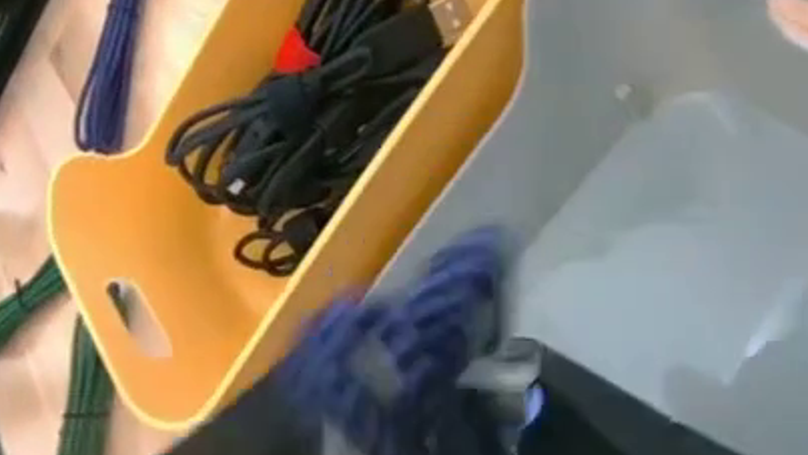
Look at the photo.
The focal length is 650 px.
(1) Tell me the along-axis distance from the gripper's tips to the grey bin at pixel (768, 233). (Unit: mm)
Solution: 67
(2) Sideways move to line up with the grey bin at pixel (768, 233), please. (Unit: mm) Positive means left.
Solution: -98
